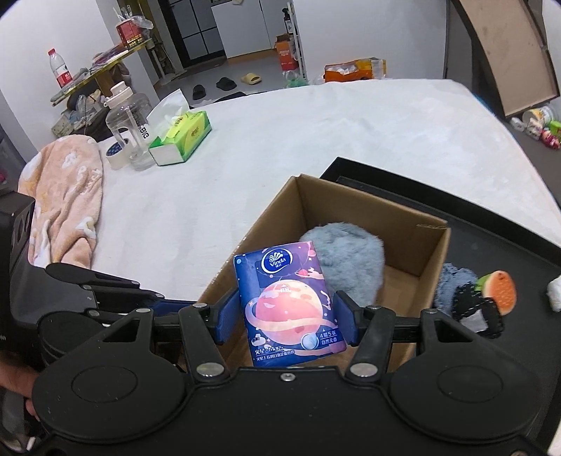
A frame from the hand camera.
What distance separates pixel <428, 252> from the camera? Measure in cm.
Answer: Measured from the camera, pixel <428, 252> is 22.0 cm away.
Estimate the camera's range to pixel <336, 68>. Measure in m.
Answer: The estimated depth of pixel <336, 68> from the camera is 1.150 m.
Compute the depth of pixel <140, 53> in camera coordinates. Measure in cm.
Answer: The depth of pixel <140, 53> is 202.7 cm.
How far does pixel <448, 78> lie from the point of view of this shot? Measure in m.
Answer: From where the picture was taken, pixel <448, 78> is about 1.253 m away.
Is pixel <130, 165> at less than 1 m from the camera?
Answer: Yes
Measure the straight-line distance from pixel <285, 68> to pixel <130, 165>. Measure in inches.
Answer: The actual distance between pixel <285, 68> and pixel <130, 165> is close to 70.8 in.
